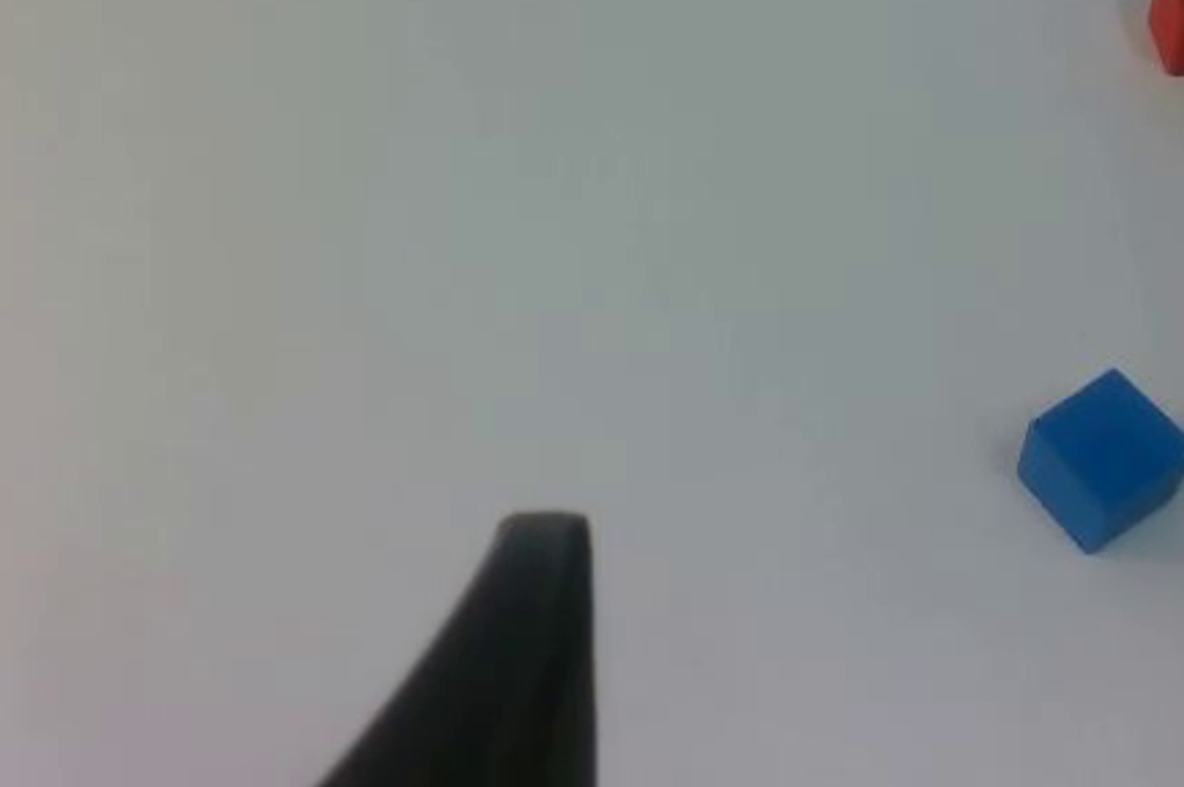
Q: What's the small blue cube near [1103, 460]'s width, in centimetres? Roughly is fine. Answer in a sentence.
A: Edge to edge, the small blue cube near [1103, 460] spans 4 cm.
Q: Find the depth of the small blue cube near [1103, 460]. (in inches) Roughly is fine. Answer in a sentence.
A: Seen from the camera, the small blue cube near [1103, 460] lies at a depth of 16 in.
